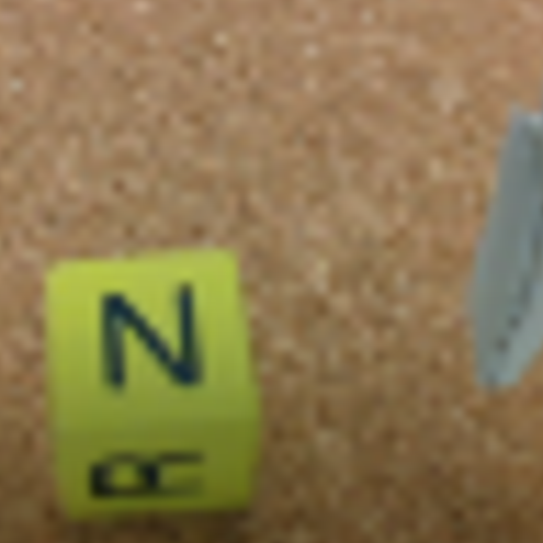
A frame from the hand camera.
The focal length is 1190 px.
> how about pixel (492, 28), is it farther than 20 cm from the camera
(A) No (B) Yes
(B) Yes
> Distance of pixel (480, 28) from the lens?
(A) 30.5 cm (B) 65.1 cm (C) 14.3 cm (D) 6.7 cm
(A) 30.5 cm
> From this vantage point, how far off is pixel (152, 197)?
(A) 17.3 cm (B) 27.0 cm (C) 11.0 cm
(B) 27.0 cm
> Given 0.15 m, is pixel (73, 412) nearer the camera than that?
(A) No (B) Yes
(A) No
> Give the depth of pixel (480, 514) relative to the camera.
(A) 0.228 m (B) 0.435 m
(A) 0.228 m
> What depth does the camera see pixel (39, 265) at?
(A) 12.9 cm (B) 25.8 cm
(B) 25.8 cm
